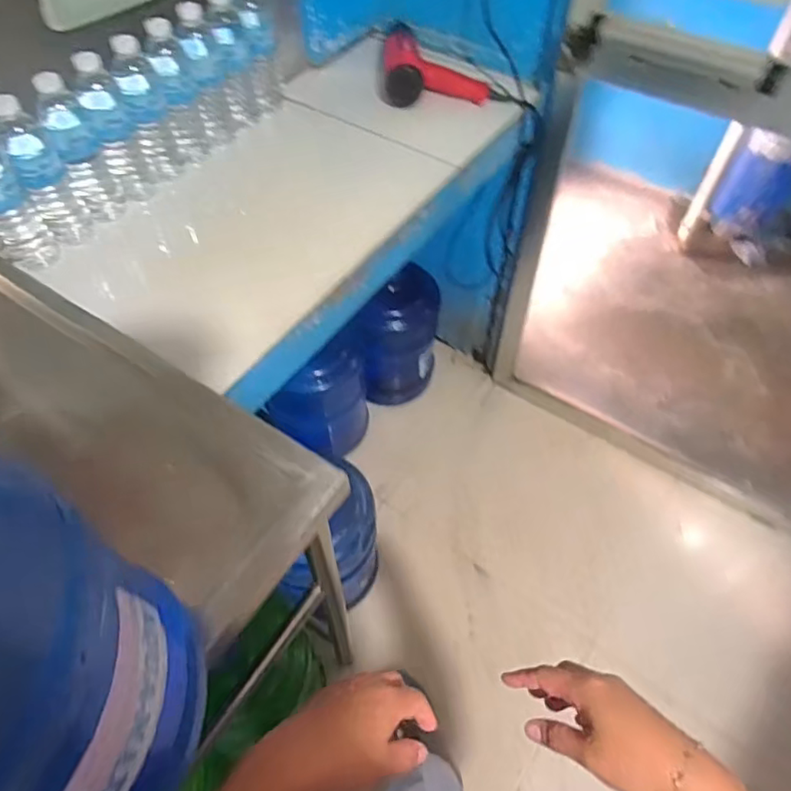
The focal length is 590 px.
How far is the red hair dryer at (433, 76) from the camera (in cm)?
108.3
